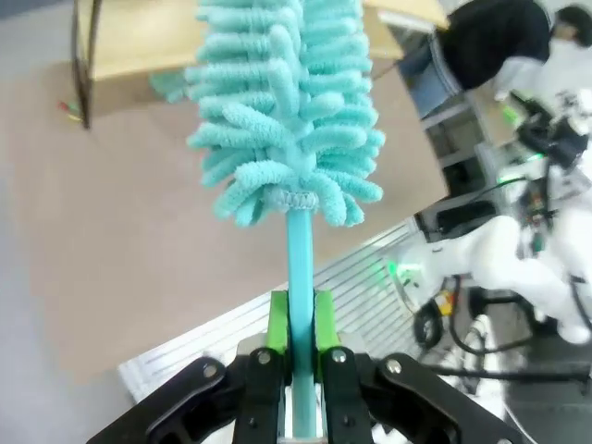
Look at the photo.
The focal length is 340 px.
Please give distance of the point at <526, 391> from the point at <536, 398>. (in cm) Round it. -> 16 cm
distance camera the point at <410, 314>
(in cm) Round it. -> 109 cm
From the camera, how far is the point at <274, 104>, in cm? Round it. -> 11 cm
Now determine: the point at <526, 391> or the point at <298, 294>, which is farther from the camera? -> The point at <526, 391>
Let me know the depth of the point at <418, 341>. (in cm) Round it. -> 109 cm
